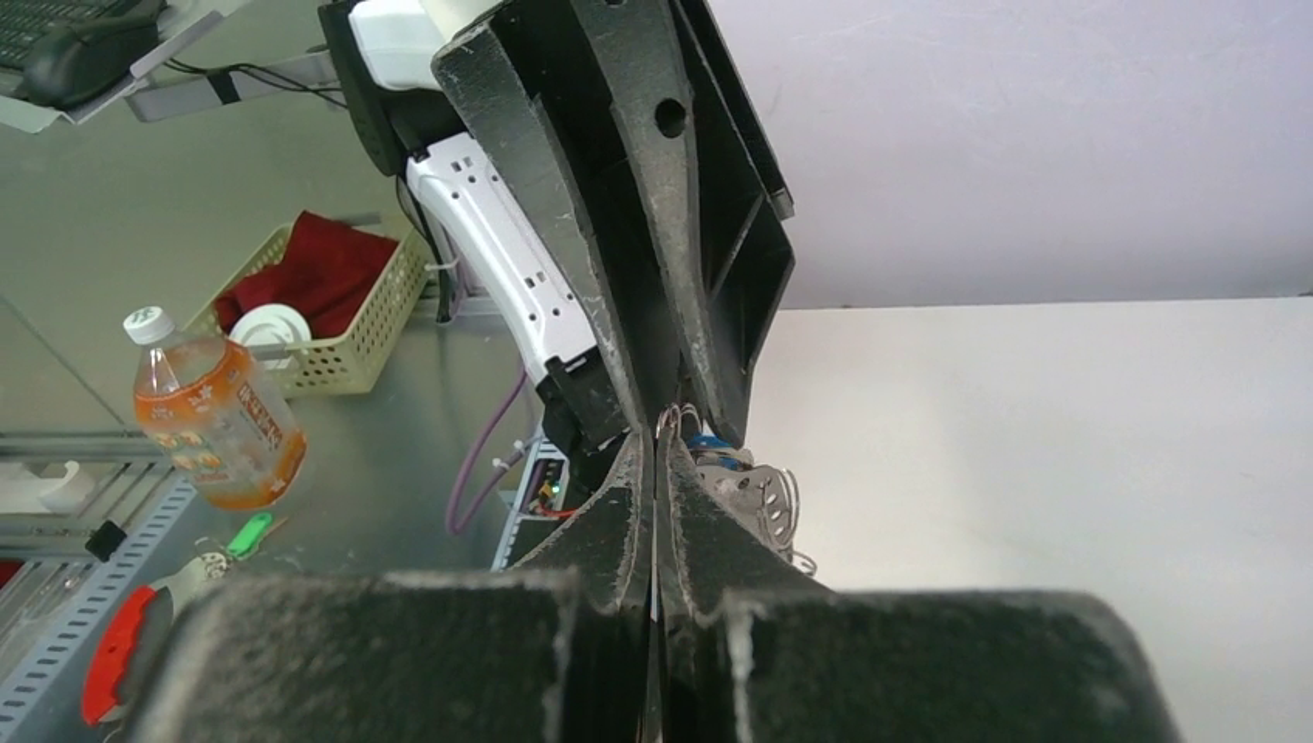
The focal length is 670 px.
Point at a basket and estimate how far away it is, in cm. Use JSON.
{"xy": [335, 364], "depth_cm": 70.9}
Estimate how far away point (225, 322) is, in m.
0.770
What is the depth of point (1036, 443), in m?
0.589
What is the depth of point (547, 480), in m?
0.619
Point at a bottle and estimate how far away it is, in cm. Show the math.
Position in the image: (215, 418)
Endpoints: (127, 317), (286, 489)
Size in pixels = √((286 - 127)² + (489 - 317)²) = 234 px
Real size ≈ 19.6 cm
Distance = focal length × real size / size in pixels = 670 × 19.6 / 234 = 56.1 cm
